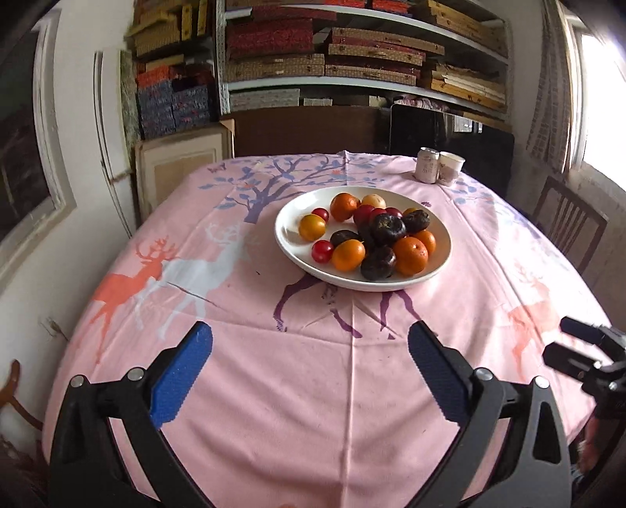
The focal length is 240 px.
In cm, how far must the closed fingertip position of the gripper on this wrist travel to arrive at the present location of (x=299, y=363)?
9.7

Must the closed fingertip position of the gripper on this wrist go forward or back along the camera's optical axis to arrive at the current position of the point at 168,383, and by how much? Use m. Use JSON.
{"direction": "back", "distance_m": 0.065}

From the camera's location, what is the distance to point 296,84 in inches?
41.94

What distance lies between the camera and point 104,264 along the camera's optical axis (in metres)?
0.980

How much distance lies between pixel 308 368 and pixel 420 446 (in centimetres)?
12.3

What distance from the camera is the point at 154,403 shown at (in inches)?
2.12

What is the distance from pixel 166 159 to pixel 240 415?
1.425 meters

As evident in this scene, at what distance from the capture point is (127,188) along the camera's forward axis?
45.03 inches

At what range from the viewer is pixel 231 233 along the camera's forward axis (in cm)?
37.3

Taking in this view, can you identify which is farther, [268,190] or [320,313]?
[268,190]

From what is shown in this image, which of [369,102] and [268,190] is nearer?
[268,190]

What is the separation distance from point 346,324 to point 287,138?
1.215 metres

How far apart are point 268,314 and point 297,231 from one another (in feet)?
0.484

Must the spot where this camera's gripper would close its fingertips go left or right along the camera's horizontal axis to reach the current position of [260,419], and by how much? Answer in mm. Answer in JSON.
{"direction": "left", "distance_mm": 39}

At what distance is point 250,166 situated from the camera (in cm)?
64.4

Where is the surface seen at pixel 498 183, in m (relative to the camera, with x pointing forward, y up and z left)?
(1.204, 0.507, -1.282)

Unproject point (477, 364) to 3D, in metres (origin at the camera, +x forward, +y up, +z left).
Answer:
(0.183, -0.108, -0.170)

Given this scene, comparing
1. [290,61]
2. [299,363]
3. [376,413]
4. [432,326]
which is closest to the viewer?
[376,413]

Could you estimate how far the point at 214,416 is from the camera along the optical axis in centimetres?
15.6

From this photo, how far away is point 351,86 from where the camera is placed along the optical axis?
3.724 feet

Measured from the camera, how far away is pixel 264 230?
38.1 centimetres

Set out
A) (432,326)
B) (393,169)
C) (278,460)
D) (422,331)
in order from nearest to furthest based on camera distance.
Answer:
(422,331), (278,460), (432,326), (393,169)

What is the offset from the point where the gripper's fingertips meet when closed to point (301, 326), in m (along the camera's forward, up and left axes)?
(0.108, -0.036, 0.008)

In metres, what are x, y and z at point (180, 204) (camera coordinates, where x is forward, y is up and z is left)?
(0.459, 0.116, 0.280)

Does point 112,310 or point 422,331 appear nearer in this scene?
point 422,331

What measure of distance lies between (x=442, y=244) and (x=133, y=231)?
5.371 ft

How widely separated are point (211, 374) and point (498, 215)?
60.7 centimetres
